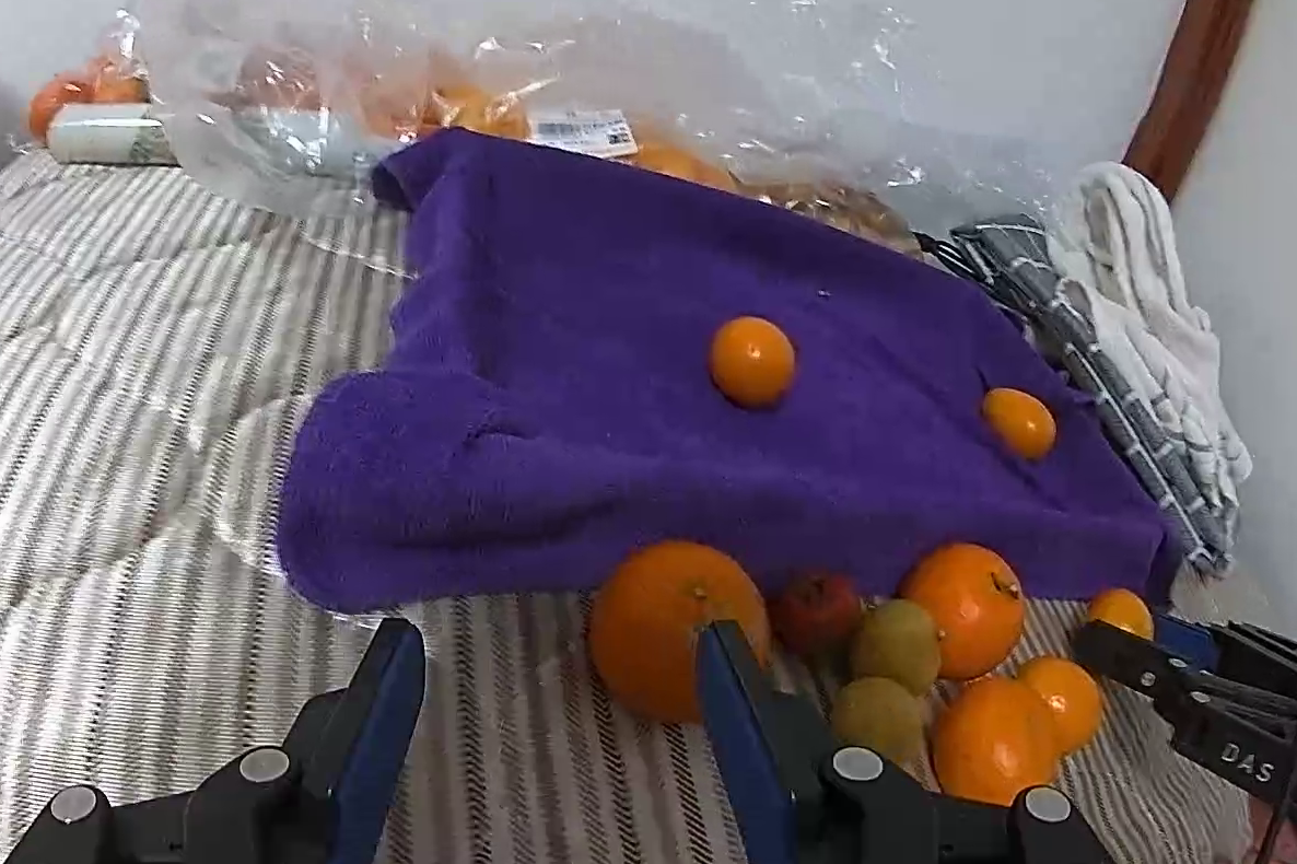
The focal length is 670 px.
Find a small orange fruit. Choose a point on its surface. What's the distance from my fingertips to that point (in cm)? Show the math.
Where the fingertips would meet: at (559, 638), depth: about 13.1 cm
Small orange fruit: at (749, 353), depth: about 22.1 cm
Forward = object depth - fingertip depth = 22.1 - 13.1 = 9.0 cm
Right of the fingertips: about 6.5 cm
Down from the fingertips: about -7.2 cm
Total distance = sqrt(forward^2 + right^2 + down^2) = sqrt(9.0^2 + 6.5^2 + (-7.2)^2) = 13.2 cm
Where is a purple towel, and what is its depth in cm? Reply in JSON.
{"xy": [585, 388], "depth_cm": 21.8}
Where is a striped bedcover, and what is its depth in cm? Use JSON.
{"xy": [2, 575], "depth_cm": 11.8}
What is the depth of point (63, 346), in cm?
17.4
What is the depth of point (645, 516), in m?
0.15
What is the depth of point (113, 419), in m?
0.16
